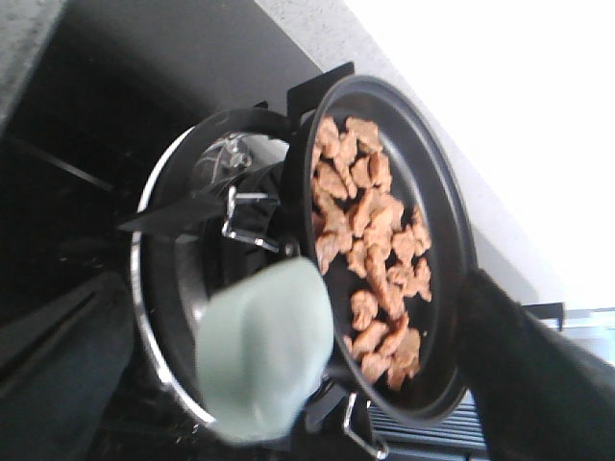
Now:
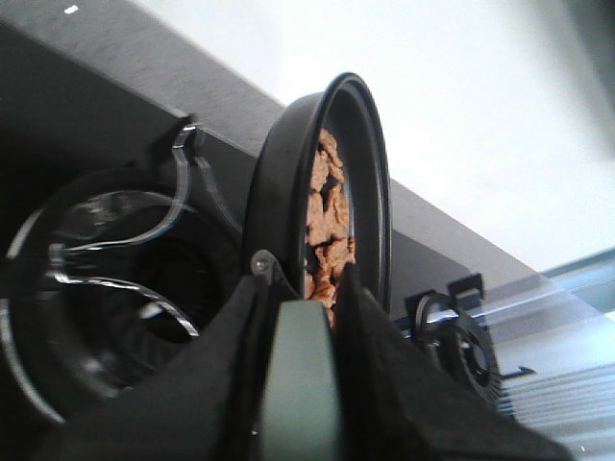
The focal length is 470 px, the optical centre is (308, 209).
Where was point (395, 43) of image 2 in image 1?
[557, 34]
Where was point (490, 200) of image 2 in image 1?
[580, 225]
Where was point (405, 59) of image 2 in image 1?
[561, 54]
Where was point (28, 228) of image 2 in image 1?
[174, 156]
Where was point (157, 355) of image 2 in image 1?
hidden
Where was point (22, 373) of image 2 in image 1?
[149, 316]
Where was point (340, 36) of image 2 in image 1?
[500, 14]
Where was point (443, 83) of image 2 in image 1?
[590, 90]
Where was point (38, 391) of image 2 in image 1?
[162, 340]
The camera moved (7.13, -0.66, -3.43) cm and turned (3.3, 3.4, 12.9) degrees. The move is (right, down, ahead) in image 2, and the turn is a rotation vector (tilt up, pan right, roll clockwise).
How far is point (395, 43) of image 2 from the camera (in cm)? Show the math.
Same point in image 1: (557, 34)
Lens distortion: small
With the camera's turn undone = (557, 34) rotated by (-3.3, -3.4, -12.9) degrees = (478, 23)
Shift in x = 478 - 395 = 83 px
Pixels from centre = 478 - 308 = 170 px
Depth = (focal length · move right - pixels from centre · move ahead) / shift = (470 · 7.13 - 170 · (-3.43)) / 83 = (3351.1 - (-583.1)) / 83 = 3934.2 / 83 = 47.4 cm
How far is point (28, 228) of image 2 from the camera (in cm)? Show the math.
Same point in image 1: (174, 156)
Lens distortion: small
With the camera's turn undone = (174, 156) rotated by (-3.3, -3.4, -12.9) degrees = (138, 217)
Shift in x = 138 - 28 = 110 px
Pixels from centre = 138 - 308 = -170 px
Depth = (focal length · move right - pixels from centre · move ahead) / shift = (470 · 7.13 - (-170) · (-3.43)) / 110 = (3351.1 - 583.1) / 110 = 2768 / 110 = 25.2 cm
